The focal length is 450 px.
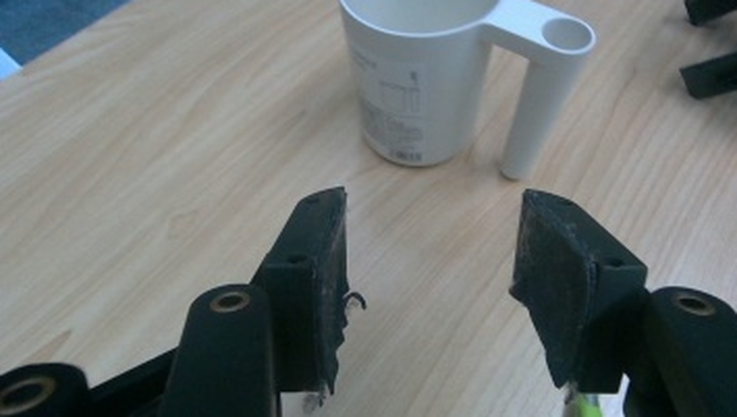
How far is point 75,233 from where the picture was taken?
0.258 meters

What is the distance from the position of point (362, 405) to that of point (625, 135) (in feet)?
0.729

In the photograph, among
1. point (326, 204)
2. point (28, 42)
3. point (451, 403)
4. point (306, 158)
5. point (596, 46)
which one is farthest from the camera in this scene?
point (28, 42)

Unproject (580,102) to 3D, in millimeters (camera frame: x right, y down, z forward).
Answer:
(138, -69, 287)

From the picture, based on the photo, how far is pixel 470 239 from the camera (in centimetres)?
24.2

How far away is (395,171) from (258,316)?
0.206 meters

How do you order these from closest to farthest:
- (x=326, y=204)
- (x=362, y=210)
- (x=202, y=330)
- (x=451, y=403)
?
(x=202, y=330), (x=326, y=204), (x=451, y=403), (x=362, y=210)

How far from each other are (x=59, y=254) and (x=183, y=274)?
2.87 inches

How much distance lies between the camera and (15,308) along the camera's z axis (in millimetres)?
238

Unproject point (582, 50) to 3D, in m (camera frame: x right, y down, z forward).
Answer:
(0.084, -0.062, 0.172)

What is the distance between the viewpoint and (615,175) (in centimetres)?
25.8

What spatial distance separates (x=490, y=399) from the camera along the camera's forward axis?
200mm

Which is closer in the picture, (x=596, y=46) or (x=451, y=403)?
(x=451, y=403)

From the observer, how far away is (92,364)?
22.0cm

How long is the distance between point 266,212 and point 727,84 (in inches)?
11.35

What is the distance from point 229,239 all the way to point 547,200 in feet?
0.634

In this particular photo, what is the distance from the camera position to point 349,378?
0.686ft

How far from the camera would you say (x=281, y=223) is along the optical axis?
0.254m

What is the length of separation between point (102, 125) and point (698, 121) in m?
0.382

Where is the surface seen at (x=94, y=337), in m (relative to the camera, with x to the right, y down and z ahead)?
(-0.135, 0.063, 0.227)

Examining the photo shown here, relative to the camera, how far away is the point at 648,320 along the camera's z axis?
0.068 meters

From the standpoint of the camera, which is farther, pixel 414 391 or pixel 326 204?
pixel 414 391

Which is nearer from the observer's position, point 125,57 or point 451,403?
point 451,403
